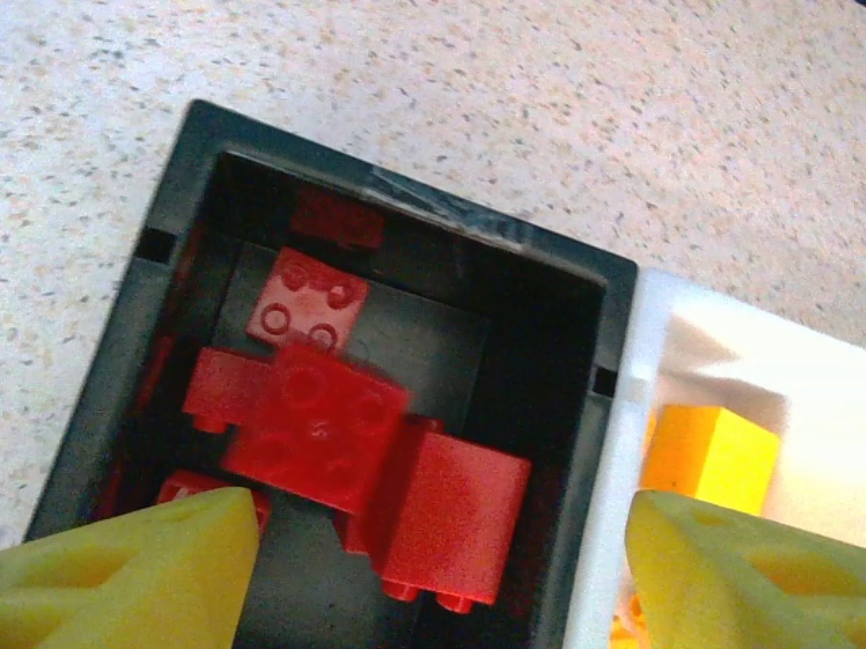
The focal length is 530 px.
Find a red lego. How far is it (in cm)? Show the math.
Pixel: (314, 300)
Endpoints: (264, 289), (351, 327)
Size in the image = √((351 - 264)² + (327 - 289)²) = 95 px
Real size ≈ 3.1 cm
Depth = focal length · real size / size in the image = 530 · 3.1 / 95 = 17.3 cm
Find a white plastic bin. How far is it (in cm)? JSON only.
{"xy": [701, 348], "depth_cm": 17.5}
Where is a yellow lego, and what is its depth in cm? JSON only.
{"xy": [711, 456], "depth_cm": 19.8}
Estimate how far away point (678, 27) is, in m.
0.26
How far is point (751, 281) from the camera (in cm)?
25.6
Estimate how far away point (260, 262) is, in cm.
18.7
